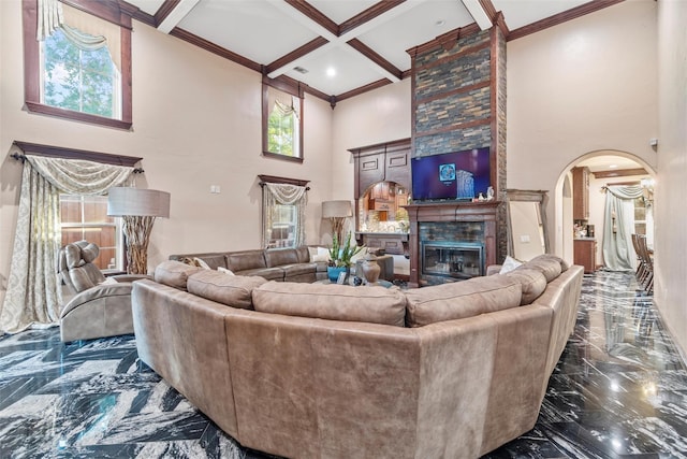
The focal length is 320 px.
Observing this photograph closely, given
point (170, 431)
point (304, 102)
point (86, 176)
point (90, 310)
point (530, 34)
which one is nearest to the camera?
point (170, 431)

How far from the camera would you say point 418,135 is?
598cm

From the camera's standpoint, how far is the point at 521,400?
161 cm

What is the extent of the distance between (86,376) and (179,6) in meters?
4.51

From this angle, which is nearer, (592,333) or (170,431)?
(170,431)

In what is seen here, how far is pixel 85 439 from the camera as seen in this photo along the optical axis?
173 centimetres

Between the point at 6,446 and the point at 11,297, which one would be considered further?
the point at 11,297

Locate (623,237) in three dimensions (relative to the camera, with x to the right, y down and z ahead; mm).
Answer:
(6815, 183, 7852)

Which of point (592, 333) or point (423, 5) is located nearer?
point (592, 333)

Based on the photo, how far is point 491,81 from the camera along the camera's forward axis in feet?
16.7

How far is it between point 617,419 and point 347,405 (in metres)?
1.71

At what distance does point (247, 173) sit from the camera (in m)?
6.05

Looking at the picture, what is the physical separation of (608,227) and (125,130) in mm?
10381

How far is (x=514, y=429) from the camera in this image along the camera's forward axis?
1.63m

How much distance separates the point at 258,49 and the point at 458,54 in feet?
11.3

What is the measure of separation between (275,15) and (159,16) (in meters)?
1.67

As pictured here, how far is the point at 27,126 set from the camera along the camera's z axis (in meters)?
3.75

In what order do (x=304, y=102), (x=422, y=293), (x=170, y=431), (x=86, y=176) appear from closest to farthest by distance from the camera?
(x=422, y=293) → (x=170, y=431) → (x=86, y=176) → (x=304, y=102)

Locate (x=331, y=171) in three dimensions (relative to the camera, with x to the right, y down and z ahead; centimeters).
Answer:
(-30, -140, 776)

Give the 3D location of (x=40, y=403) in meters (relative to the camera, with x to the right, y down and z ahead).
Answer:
(-1.95, 1.12, 2.08)

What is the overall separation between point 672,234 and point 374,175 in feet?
15.7

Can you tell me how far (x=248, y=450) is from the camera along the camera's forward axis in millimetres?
1629

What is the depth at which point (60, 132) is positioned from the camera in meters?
3.97
